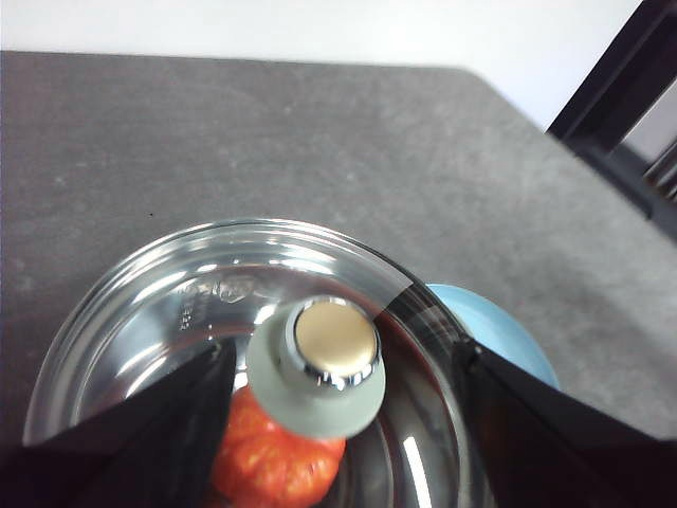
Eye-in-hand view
Relative to the gripper's current aim, how far over and up or down is the pumpkin located at (277, 458)? (Unit: centimeters) 3.7 left, 12.5 down
How far forward along the gripper's pointing direction does the knob located at (323, 364) sit relative to the gripper's fingertips? (Unit: centimeters) Leave out the unit. 6.3
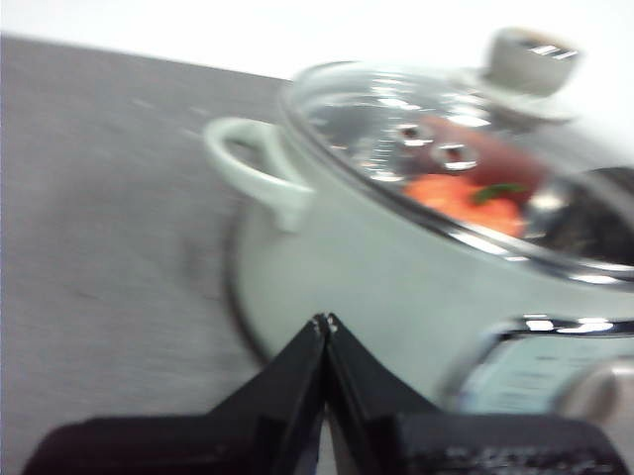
How far forward along the gripper's pointing direction does the steamer located at (367, 287) sit relative to the gripper's fingertips? (Unit: centimeters) Leave out the unit. 5.4
